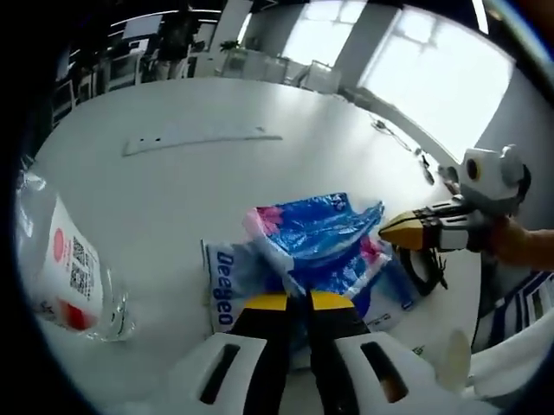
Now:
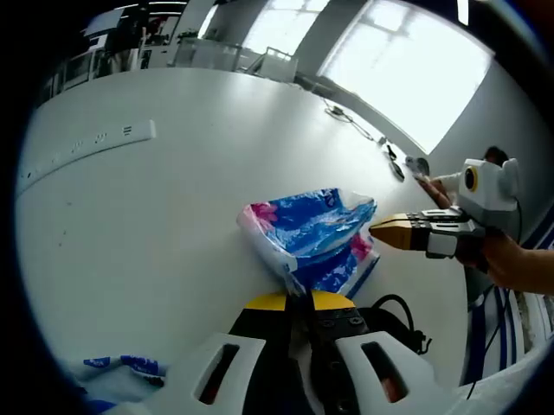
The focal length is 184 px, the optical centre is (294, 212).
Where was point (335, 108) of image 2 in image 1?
[378, 122]
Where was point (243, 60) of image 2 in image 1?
[288, 71]
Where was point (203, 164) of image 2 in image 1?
[321, 159]
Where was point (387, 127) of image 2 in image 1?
[425, 140]
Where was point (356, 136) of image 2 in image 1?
[394, 146]
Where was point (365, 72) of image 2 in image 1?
[401, 84]
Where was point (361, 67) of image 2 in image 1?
[397, 79]
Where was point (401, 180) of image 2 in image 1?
[431, 184]
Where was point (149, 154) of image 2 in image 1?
[287, 148]
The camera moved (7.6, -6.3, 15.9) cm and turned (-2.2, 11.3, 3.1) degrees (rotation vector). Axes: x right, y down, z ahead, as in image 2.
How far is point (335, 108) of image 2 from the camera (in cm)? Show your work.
Match in image 1: (378, 122)
Lens distortion: too large to triangulate
Depth ≈ 80.1 cm
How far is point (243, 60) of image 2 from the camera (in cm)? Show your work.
Match in image 1: (288, 71)
Lens distortion: too large to triangulate
Depth ≈ 203.2 cm
